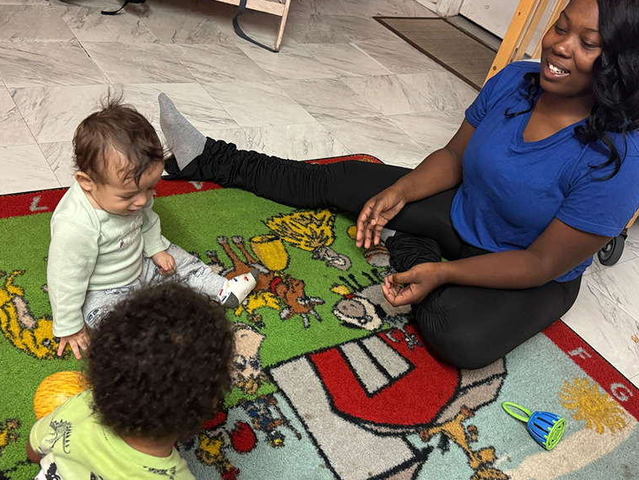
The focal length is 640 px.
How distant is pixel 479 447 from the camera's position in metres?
1.35

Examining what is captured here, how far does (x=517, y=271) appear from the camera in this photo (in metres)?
1.44

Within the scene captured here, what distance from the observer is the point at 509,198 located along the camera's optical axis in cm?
147

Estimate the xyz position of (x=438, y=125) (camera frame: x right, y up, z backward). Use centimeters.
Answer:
(50, 47, -266)

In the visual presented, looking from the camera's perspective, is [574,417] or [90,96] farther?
[90,96]

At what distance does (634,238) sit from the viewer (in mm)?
2329

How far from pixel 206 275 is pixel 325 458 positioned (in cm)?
50

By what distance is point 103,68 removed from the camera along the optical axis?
2.30 m

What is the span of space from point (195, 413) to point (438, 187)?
109cm

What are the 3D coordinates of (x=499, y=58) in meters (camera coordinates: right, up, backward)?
(0.61, 0.61, -2.16)

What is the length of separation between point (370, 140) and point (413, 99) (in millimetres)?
537

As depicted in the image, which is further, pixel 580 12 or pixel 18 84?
pixel 18 84

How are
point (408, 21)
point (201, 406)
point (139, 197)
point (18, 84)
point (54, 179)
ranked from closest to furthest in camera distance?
point (201, 406) < point (139, 197) < point (54, 179) < point (18, 84) < point (408, 21)

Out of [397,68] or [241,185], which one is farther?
[397,68]

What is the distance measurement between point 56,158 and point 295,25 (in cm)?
167

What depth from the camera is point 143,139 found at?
1.13m

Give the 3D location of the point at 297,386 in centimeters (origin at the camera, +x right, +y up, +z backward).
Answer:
(-5, -31, -135)

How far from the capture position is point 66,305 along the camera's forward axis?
3.95ft

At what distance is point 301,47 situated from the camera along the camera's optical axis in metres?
2.92

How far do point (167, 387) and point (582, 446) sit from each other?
1.05 metres

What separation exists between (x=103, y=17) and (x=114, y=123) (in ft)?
5.84

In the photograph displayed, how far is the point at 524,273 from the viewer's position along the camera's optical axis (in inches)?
56.6

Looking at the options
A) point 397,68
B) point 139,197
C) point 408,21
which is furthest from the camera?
point 408,21
